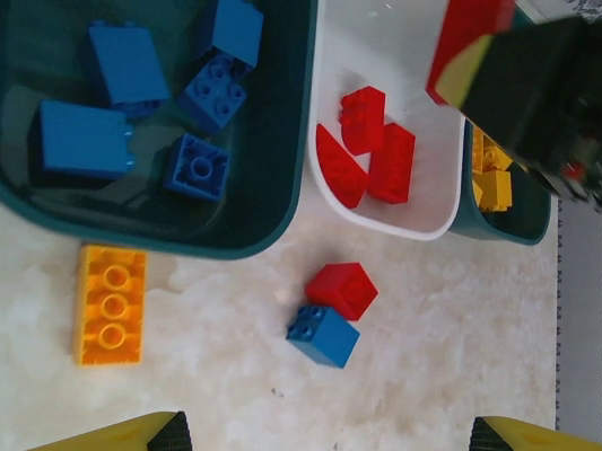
If a robot told to pick up whichever of the blue brick at column 197, row 166 or the blue lego at column 325, row 337 is on the right grabbed the wrong one, which did it grab?
the blue brick
Facing the same way as the lens, would the dark teal tray at column 26, row 40 be off to your right or left?
left
If the blue lego at column 325, row 337 and the orange lego at column 112, row 273 were swept rightward together in the camera's view, which of the orange lego at column 112, row 273 or the blue lego at column 325, row 337 would be at the back, liable to be bumped from behind?
the orange lego
